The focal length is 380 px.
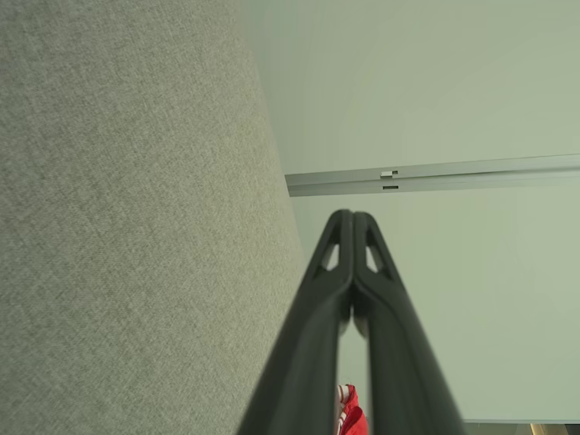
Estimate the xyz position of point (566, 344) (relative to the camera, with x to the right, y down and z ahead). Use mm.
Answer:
(621, 290, 786)

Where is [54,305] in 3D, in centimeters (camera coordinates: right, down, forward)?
(-8.5, 3.2, 14.8)

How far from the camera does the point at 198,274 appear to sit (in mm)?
235

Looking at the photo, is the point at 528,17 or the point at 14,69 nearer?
the point at 14,69

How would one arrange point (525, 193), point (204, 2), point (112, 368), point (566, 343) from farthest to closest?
1. point (566, 343)
2. point (525, 193)
3. point (204, 2)
4. point (112, 368)

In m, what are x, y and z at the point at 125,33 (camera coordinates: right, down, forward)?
(-0.079, -0.088, 0.187)

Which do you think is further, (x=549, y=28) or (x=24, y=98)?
(x=549, y=28)

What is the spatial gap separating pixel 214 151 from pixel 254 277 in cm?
10.8

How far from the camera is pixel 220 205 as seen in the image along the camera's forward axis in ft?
0.867

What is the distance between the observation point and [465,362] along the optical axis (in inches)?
35.19

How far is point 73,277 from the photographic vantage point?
0.156m

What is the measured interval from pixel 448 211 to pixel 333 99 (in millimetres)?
295

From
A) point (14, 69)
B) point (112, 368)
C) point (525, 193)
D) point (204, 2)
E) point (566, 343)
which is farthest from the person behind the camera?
point (566, 343)

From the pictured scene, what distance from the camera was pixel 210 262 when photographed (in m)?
0.249

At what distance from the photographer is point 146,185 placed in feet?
0.644

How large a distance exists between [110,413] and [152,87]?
15.5cm

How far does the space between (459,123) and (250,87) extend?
39.5 centimetres

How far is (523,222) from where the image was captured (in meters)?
0.647

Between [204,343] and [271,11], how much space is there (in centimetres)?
48.6

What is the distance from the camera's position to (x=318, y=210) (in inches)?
28.91

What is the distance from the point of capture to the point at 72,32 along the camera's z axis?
15.8 centimetres

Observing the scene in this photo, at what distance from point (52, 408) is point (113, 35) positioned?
15.7 centimetres

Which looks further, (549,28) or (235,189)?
(549,28)
